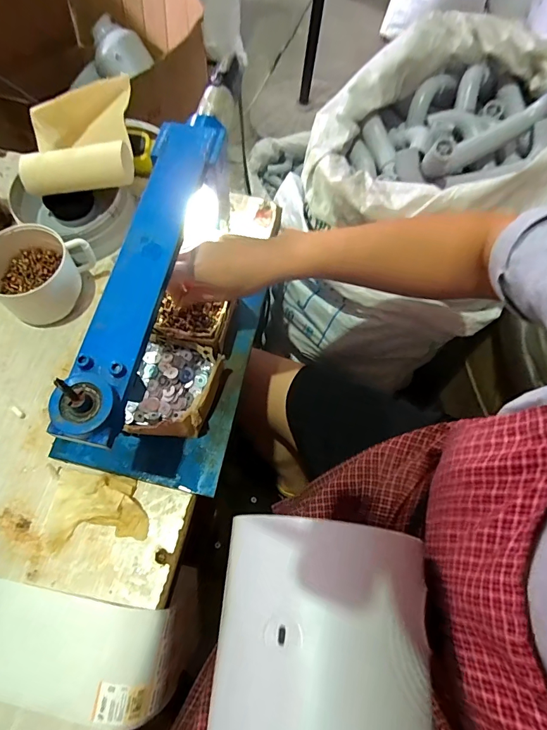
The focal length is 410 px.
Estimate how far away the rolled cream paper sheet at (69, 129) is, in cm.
56.1
